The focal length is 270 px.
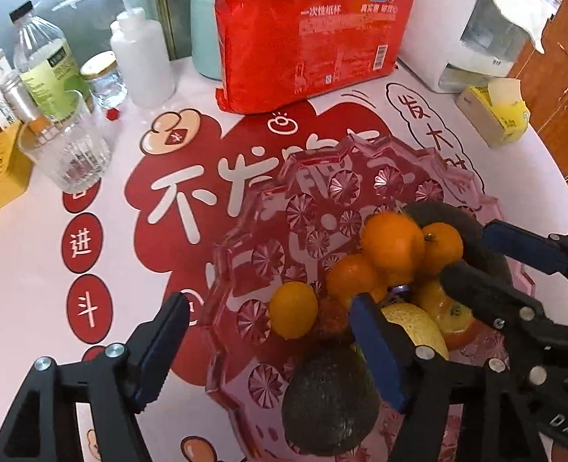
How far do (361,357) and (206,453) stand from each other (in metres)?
0.15

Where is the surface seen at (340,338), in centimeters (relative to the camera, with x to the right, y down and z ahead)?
(3.9, 7.2, 16.9)

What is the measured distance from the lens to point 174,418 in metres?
0.17

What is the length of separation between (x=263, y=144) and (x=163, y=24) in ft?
0.92

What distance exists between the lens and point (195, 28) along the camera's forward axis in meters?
0.25

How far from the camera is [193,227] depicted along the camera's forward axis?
232 millimetres

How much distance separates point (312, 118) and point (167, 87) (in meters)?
0.19

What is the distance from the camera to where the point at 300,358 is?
0.17 metres

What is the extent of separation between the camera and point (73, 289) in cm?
19.4

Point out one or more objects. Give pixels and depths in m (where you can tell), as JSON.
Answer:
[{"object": "pear", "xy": [419, 327], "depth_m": 0.147}, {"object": "pink glass fruit tray", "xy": [224, 263]}, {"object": "small yellow-orange fruit", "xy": [294, 310], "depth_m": 0.161}]

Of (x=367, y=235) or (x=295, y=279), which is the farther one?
(x=295, y=279)

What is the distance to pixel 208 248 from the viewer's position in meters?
0.23

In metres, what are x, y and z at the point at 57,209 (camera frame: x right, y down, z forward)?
(-0.248, -0.023, 0.221)

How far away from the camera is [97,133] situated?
22.4 centimetres

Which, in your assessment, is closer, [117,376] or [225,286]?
[117,376]

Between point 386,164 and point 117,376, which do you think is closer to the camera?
point 117,376

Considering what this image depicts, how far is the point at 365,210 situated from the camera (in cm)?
22.6

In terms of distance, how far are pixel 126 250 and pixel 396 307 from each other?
0.23 meters
